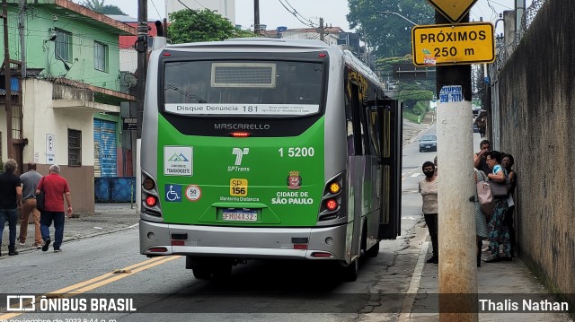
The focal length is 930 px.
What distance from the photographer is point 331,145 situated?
36.4ft

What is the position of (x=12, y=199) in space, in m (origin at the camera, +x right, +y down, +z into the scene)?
(-5.29, 0.74, 17.92)

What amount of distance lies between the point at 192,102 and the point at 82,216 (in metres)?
21.0

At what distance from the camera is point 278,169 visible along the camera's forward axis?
36.7ft

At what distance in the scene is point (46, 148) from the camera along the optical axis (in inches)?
1168

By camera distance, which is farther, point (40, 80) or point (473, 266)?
point (40, 80)

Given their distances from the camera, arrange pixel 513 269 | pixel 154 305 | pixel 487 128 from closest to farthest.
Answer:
pixel 154 305 < pixel 513 269 < pixel 487 128

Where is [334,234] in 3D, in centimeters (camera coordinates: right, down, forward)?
(56, 87, 1105)

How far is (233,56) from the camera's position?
11539mm

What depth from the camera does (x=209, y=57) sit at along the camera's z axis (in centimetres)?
1159

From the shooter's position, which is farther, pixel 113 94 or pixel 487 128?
pixel 113 94

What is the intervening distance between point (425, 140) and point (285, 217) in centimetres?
6057

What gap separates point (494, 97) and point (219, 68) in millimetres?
11984

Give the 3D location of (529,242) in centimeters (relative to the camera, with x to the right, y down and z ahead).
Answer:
(355, 120, 1370)

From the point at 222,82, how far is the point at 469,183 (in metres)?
4.35

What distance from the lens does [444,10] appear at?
8133mm

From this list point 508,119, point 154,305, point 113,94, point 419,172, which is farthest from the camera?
point 419,172

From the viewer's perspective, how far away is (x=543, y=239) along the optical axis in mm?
11844

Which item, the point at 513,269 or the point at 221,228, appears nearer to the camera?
the point at 221,228

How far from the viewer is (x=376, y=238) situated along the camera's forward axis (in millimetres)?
15242

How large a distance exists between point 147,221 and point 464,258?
15.6 ft

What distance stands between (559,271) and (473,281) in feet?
8.43

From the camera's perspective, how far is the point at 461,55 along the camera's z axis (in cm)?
809
